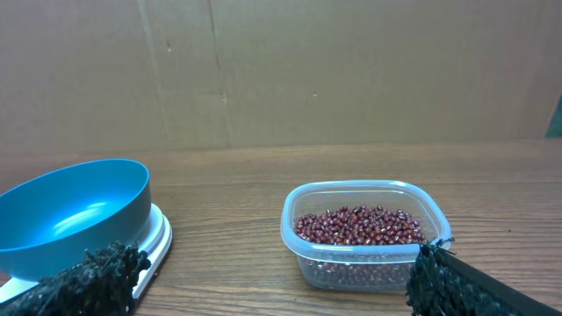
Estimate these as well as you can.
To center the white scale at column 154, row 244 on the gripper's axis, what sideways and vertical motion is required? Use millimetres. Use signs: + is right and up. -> [-148, -163]
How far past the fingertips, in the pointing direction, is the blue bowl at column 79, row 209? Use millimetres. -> 239
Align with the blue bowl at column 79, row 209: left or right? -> left
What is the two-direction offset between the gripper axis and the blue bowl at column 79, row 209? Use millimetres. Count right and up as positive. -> [-266, -149]
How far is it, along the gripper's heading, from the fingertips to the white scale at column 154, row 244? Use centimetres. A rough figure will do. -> 19
